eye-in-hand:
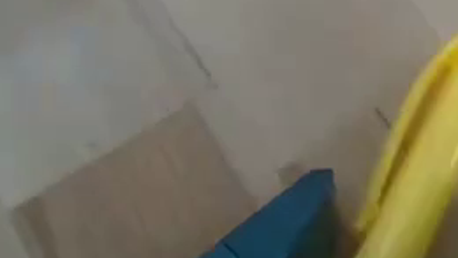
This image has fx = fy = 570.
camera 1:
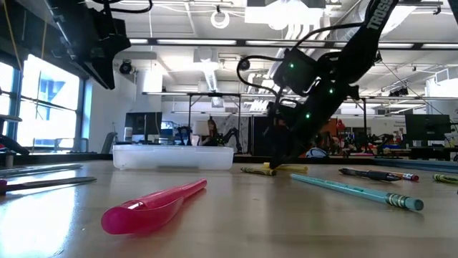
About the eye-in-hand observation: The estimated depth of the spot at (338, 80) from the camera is 0.117 m.
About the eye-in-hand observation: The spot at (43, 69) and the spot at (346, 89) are 0.060 m apart.
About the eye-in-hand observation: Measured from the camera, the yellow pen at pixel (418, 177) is 0.103 m away.
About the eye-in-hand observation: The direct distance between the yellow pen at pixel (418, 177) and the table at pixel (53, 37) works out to 0.077 m.
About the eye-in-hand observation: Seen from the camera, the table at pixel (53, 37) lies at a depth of 0.123 m.
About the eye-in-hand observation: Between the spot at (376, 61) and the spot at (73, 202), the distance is 0.065 m.
